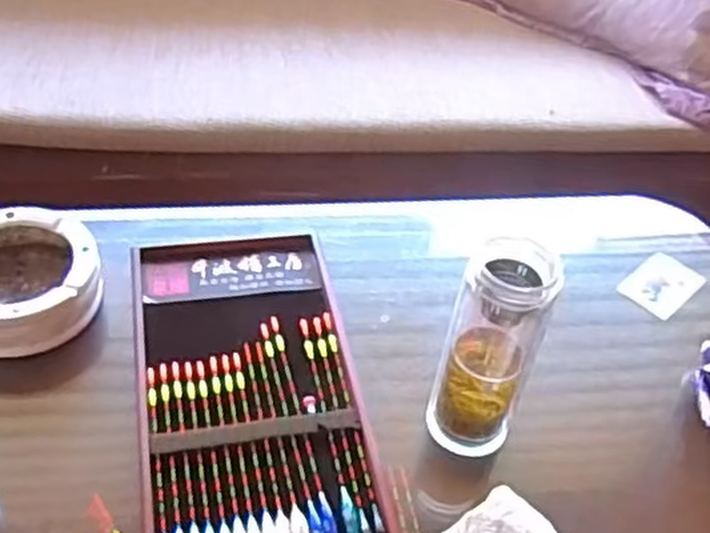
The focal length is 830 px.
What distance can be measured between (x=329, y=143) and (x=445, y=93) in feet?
0.695

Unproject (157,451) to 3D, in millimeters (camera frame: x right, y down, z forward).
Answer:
(-154, 144, 644)

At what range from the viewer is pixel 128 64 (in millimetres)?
1245

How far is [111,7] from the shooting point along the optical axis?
137.2 centimetres

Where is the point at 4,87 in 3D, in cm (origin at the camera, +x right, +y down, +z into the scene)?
(-49.3, -25.2, 115.5)

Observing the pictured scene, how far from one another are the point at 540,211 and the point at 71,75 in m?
0.715

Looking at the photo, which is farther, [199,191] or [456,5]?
[456,5]

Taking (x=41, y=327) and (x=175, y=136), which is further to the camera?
(x=175, y=136)

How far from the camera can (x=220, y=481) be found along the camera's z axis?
2.084 ft

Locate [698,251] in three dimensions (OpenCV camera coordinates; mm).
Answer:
(370, -17, 895)

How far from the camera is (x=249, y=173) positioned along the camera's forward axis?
1230mm

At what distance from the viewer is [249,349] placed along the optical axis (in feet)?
2.370

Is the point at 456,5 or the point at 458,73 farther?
the point at 456,5

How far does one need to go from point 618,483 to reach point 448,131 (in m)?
0.656

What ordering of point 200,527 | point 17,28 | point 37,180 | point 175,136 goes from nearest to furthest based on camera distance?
point 200,527
point 175,136
point 17,28
point 37,180

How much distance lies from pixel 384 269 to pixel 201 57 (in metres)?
0.614

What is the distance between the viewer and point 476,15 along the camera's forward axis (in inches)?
60.02

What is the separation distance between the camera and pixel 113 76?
47.76 inches

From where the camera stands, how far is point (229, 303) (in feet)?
2.543

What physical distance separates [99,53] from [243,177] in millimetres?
299

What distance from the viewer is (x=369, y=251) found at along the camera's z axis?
0.849 metres

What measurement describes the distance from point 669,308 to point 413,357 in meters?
0.282

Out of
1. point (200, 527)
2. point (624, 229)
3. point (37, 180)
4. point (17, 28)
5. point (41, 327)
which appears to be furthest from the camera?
point (37, 180)
